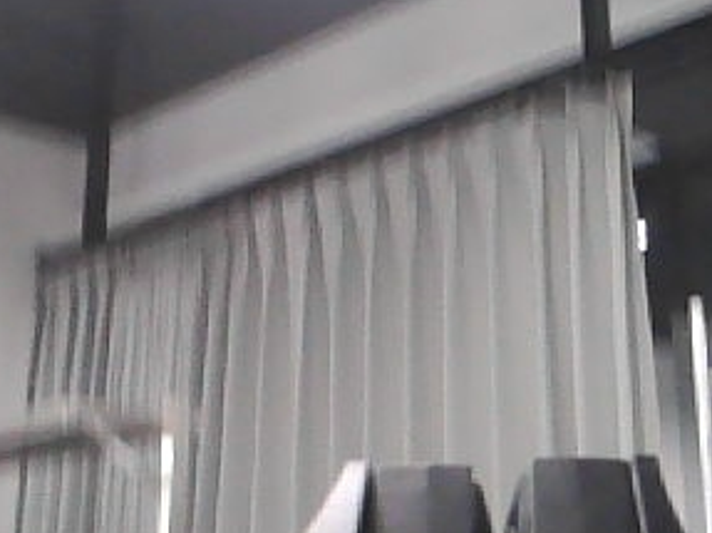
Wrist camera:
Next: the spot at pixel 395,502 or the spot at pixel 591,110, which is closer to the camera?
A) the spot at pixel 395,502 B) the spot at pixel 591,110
A)
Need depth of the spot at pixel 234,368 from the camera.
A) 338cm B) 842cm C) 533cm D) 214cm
A)
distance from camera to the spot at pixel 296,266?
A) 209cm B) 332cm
B)
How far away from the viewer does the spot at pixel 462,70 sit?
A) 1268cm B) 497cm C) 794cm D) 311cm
D)
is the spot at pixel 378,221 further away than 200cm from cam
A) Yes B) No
A)
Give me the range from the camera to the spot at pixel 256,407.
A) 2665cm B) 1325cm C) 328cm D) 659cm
C)
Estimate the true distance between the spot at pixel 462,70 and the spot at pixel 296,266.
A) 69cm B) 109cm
A)
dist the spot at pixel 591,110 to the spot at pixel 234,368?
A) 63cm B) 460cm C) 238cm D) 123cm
D)
